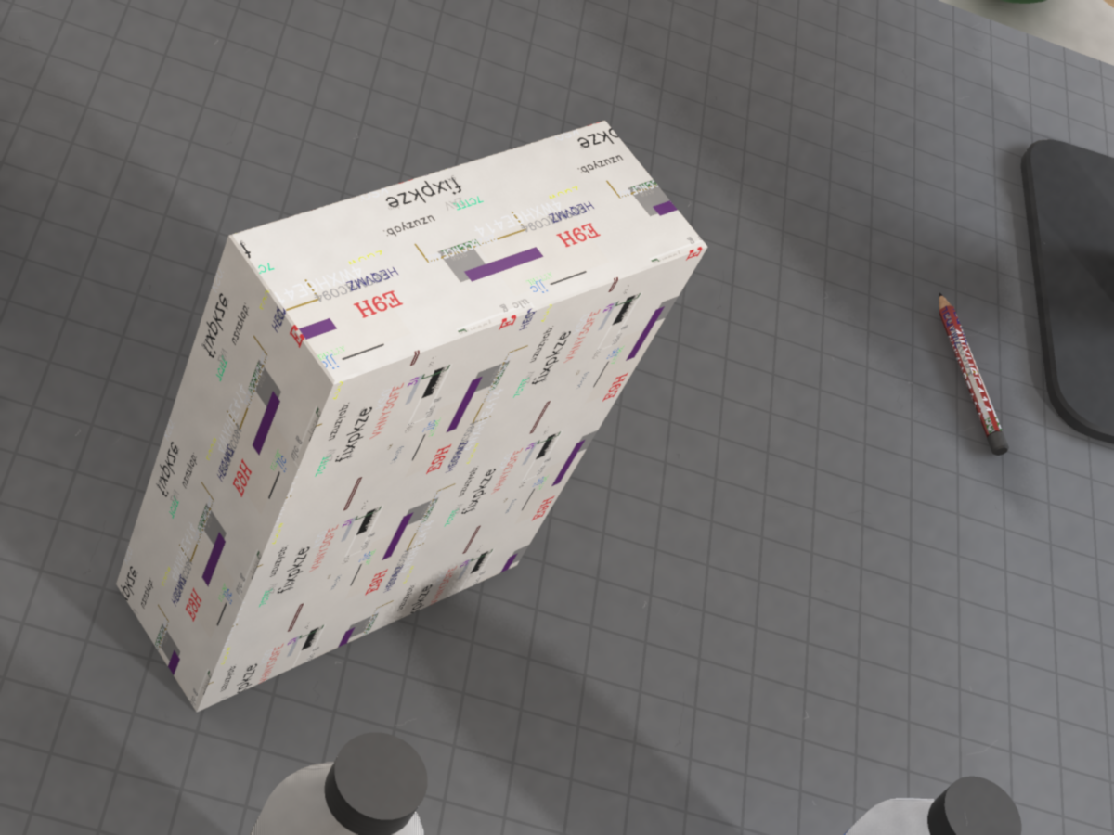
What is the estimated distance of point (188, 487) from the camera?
2.428ft

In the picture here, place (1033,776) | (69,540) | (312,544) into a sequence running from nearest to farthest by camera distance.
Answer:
(312,544) < (69,540) < (1033,776)

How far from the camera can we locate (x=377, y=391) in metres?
0.659

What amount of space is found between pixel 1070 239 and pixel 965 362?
0.442 feet

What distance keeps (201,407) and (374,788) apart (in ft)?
0.523

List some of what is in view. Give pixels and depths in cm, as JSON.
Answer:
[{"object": "box", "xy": [394, 401], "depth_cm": 67.4}]

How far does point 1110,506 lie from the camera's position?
1043mm

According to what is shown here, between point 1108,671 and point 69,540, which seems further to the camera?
point 1108,671

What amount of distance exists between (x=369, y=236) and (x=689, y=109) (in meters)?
0.471

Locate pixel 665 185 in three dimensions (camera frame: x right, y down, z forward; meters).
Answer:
(0.057, -0.123, 1.073)

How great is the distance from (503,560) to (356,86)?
29.3 cm

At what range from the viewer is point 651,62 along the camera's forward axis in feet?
3.702

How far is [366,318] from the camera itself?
0.655 m

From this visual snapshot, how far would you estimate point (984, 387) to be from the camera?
1051 millimetres

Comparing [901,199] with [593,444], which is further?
[901,199]

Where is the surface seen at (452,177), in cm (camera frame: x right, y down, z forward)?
(-3.6, -8.3, 70.6)

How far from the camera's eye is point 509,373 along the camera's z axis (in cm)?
71.4

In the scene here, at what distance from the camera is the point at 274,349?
658 mm
